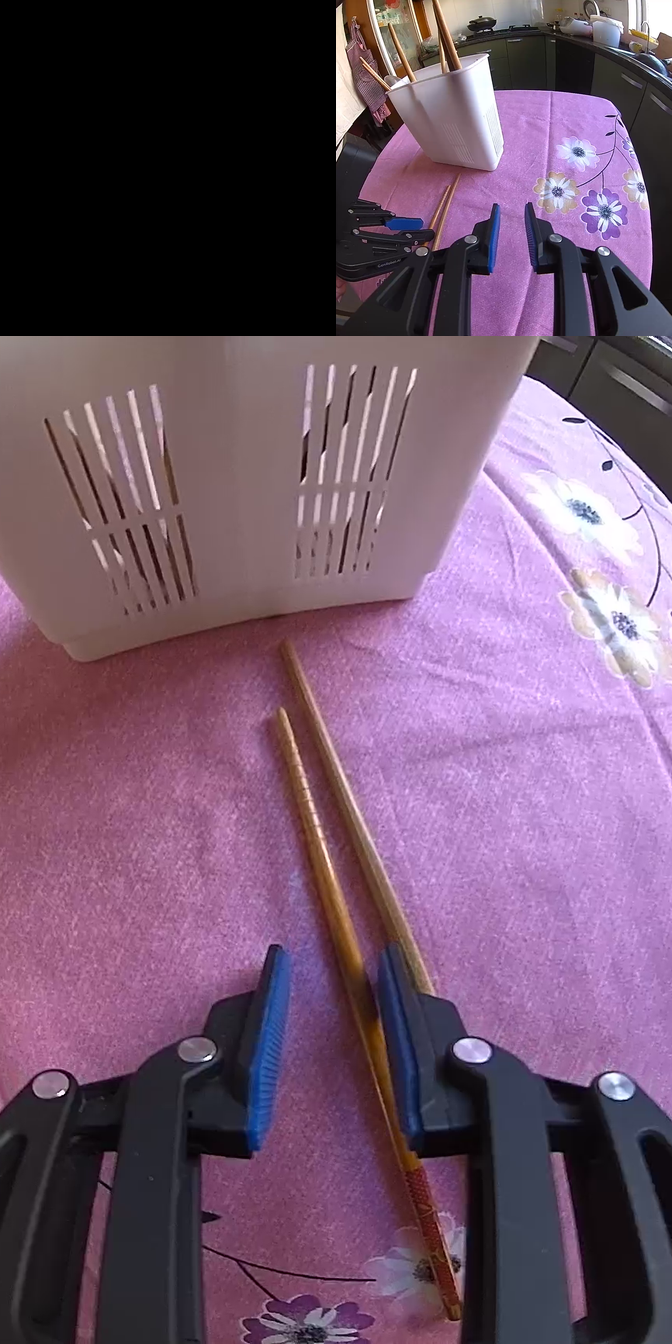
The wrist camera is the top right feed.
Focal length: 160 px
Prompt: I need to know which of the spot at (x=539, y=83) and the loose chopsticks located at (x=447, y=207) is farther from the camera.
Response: the spot at (x=539, y=83)

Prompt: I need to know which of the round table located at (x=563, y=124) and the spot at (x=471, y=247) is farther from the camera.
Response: the round table located at (x=563, y=124)

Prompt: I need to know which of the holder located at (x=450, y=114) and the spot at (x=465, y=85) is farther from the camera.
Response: the holder located at (x=450, y=114)

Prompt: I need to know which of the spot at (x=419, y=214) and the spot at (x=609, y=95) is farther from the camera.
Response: the spot at (x=609, y=95)

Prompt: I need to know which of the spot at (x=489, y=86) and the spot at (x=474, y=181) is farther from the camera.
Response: the spot at (x=474, y=181)

